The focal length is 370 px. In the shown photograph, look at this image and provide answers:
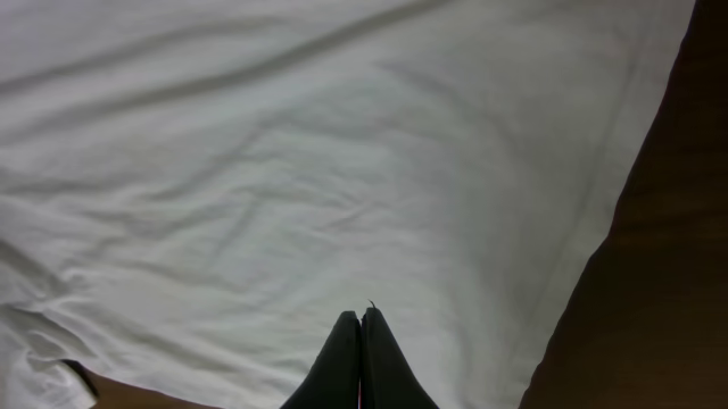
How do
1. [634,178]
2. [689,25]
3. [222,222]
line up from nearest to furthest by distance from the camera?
1. [689,25]
2. [634,178]
3. [222,222]

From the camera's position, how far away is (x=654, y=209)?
23.0 cm

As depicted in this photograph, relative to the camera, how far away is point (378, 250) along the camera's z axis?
0.27 metres

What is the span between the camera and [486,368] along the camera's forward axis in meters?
0.29

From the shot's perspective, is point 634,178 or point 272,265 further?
point 272,265

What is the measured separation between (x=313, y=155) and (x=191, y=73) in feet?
0.32

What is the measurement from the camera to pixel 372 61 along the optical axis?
22.3 centimetres

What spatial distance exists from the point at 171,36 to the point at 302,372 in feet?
0.92

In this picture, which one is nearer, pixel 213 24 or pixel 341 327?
pixel 341 327

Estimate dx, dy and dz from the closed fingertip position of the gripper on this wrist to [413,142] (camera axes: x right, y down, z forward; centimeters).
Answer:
(3.4, -7.4, 14.2)

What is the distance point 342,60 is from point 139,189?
18.4 centimetres

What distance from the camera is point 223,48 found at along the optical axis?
23.4 cm

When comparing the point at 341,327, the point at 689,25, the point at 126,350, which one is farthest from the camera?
the point at 126,350

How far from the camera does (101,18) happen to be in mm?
239

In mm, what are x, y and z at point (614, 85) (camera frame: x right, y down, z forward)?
(145, -67, 209)

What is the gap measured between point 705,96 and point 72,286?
486mm

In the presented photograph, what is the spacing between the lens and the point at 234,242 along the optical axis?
0.28 m

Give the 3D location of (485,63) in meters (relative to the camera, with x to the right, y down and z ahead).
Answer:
(0.073, -0.082, 0.214)

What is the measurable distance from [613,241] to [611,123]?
0.08 metres

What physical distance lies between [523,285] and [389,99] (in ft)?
0.53

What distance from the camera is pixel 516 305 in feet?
0.88

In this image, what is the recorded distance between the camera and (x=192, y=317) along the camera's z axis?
1.044 feet

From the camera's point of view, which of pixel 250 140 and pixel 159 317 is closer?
pixel 250 140

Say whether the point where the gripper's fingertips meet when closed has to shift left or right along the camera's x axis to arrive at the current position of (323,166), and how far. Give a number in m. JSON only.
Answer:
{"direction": "left", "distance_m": 0.025}

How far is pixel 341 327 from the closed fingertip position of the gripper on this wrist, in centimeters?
1.7

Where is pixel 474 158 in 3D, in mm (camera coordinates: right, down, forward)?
(73, -28, 235)

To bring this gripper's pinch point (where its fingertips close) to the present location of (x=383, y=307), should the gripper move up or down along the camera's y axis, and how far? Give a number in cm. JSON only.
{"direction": "down", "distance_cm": 4.6}
